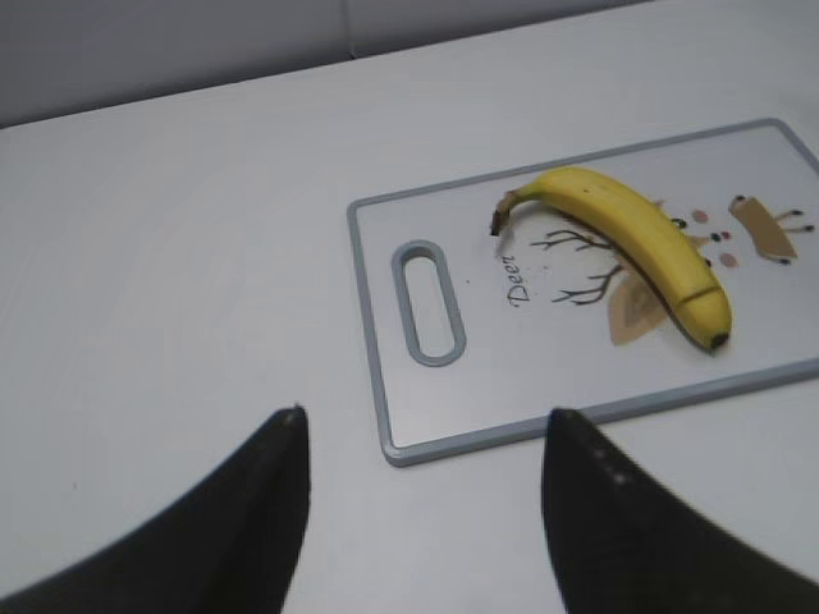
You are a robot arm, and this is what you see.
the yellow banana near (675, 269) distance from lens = 0.400 meters
